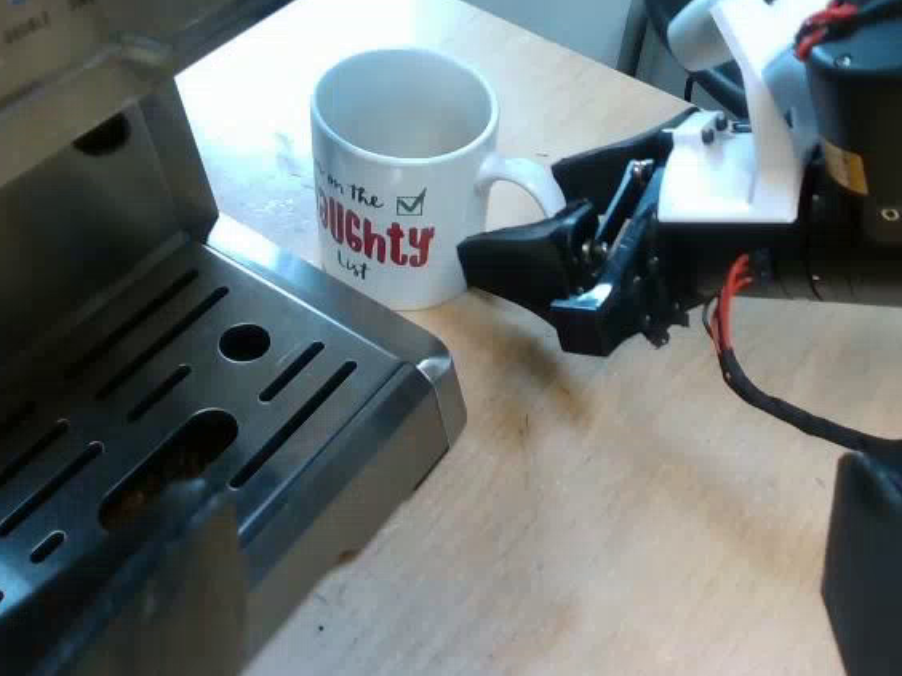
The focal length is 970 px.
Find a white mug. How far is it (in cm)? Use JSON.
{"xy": [400, 171], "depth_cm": 39.1}
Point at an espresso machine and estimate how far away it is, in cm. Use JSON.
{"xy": [93, 219], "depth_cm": 35.1}
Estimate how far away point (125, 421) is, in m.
0.340
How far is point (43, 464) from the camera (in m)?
0.326
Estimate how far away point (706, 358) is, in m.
0.463
